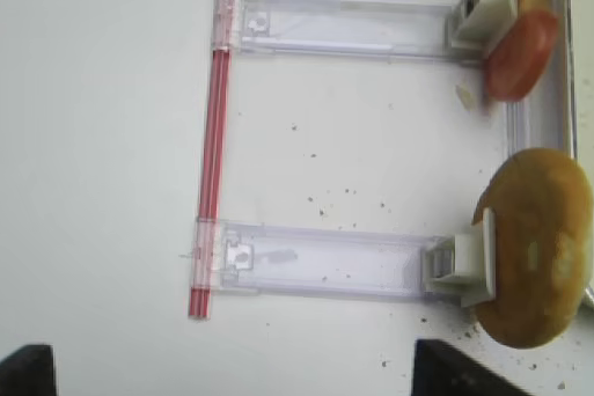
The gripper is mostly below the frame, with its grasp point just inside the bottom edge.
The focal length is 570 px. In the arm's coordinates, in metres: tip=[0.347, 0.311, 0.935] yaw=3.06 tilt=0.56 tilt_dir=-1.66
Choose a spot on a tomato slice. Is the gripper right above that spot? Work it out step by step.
Tomato slice: pixel (515, 64)
Spot straight below the gripper: (229, 369)
Gap right in the image: about 0.141 m
Gap up in the image: about 0.145 m
Image right, in the arm's axes = (cos(yaw), sin(yaw)) = (cos(3.06), sin(3.06)) = (-0.997, 0.082)
Image up, in the arm's axes = (-sin(yaw), cos(yaw)) = (-0.082, -0.997)
Move = gap right * image right + gap up * image up = 0.141 * (-0.997, 0.082) + 0.145 * (-0.082, -0.997) = (-0.152, -0.133) m
Target = tip + move = (0.347, 0.311) + (-0.152, -0.133) = (0.195, 0.178) m
Distance to move = sqrt((-0.152)^2 + (-0.133)^2) = 0.202 m
Lined up (within 0.02 m)? 0.202 >= 0.02, so no
